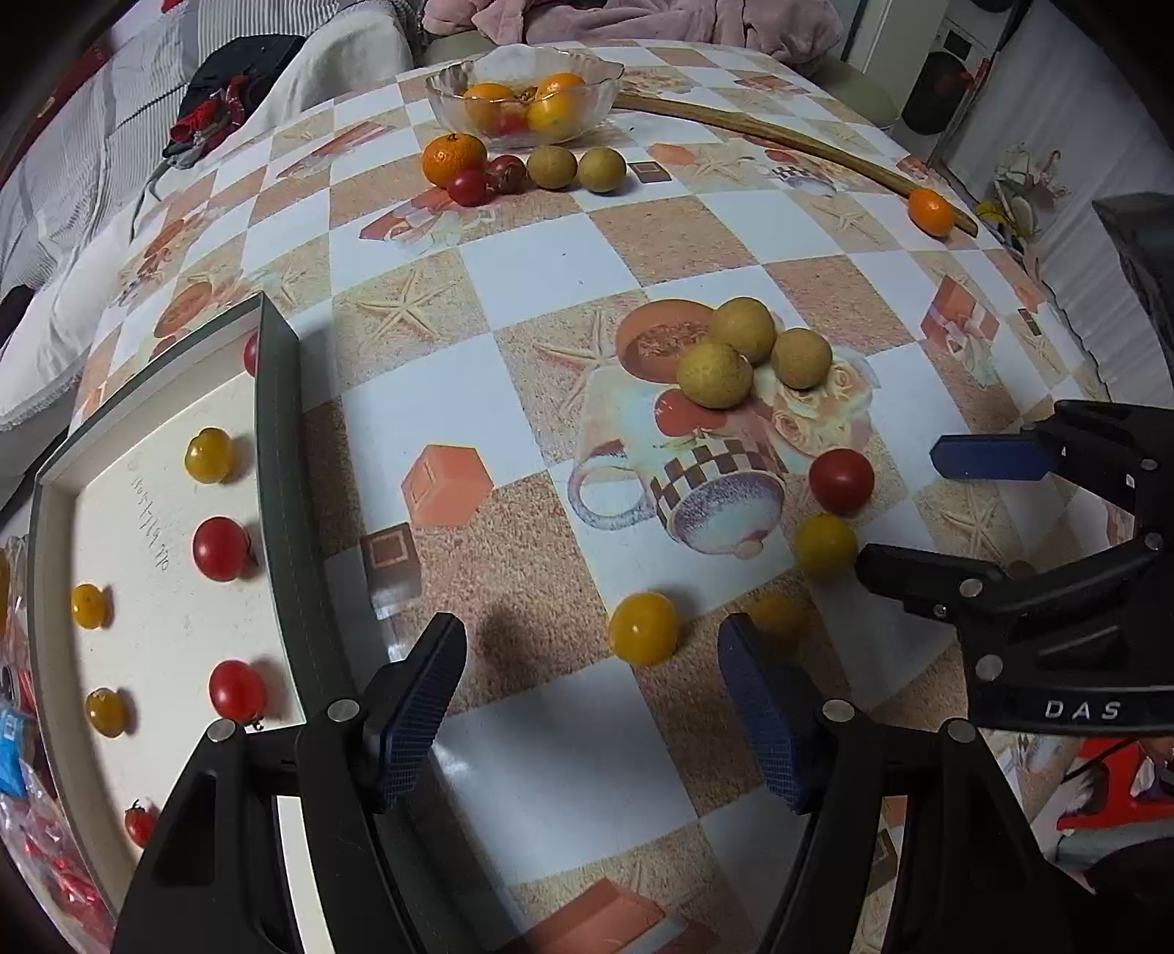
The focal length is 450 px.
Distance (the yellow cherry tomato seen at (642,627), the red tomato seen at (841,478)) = 8.3 cm.
